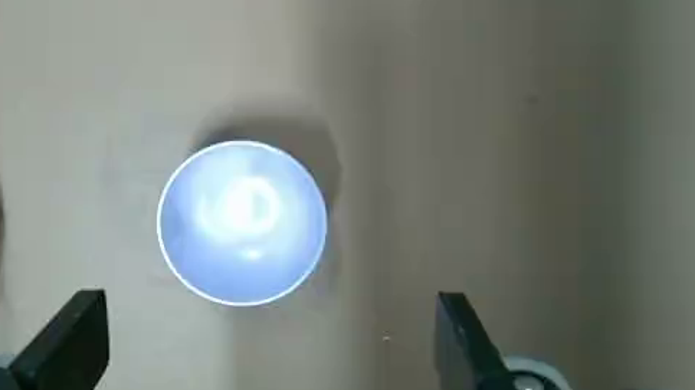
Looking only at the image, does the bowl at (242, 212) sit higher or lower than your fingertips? Higher.
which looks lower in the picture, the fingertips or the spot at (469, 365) The spot at (469, 365).
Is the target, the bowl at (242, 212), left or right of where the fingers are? Left.
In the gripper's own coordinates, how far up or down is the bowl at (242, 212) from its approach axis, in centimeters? 7.4 centimetres down.
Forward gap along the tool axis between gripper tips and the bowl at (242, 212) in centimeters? 33.5 centimetres.
